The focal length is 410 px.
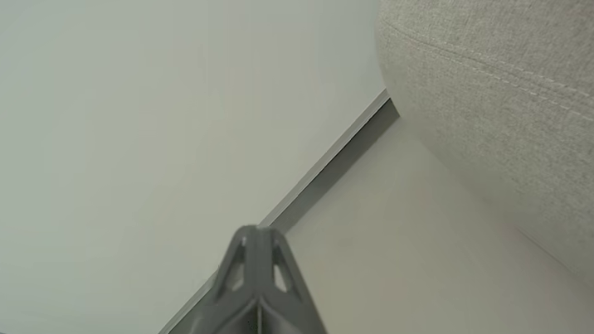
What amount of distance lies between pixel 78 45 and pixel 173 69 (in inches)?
5.22

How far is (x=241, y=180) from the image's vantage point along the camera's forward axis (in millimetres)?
724

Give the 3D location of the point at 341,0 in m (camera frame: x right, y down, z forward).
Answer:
(0.063, -0.242, 0.630)

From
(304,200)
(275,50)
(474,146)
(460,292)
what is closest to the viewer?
(474,146)

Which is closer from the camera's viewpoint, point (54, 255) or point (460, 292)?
point (460, 292)

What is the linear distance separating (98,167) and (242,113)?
25.0cm

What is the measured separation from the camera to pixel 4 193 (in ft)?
1.951

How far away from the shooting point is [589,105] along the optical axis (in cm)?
20.0

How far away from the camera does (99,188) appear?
645 mm

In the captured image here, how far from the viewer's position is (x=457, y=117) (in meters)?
0.293

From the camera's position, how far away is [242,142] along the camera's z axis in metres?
0.689

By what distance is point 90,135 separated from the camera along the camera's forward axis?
600 mm

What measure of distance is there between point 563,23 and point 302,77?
1.559 ft

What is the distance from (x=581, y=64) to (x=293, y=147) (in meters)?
0.538

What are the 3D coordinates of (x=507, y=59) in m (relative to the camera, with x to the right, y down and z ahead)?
(0.113, -0.058, 0.242)

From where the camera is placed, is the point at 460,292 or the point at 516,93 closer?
the point at 516,93

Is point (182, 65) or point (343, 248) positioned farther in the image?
point (343, 248)

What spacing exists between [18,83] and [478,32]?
56.3 centimetres

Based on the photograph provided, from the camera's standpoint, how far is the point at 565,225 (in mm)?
245

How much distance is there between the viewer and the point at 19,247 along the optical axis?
645 millimetres

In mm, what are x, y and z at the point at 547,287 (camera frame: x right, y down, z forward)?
(275, 133, 471)

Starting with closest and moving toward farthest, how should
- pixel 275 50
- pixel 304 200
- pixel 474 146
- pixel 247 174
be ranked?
1. pixel 474 146
2. pixel 275 50
3. pixel 247 174
4. pixel 304 200

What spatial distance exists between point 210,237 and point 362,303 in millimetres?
309
